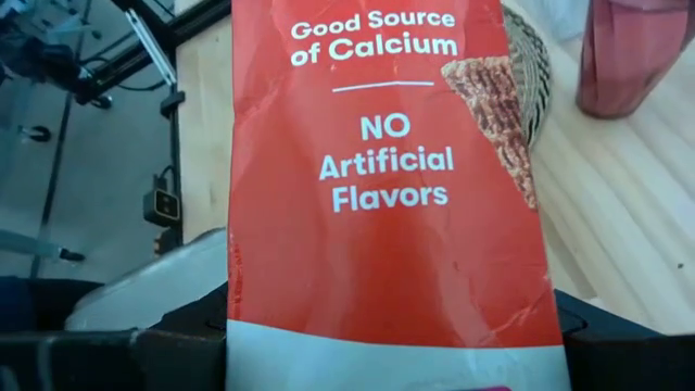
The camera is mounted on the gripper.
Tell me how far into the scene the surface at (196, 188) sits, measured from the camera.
57.8 cm

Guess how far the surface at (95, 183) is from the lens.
207.3 cm

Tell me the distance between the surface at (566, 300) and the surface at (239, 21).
8.9 cm

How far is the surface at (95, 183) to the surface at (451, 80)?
250.8 cm

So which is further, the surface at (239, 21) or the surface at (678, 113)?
the surface at (678, 113)

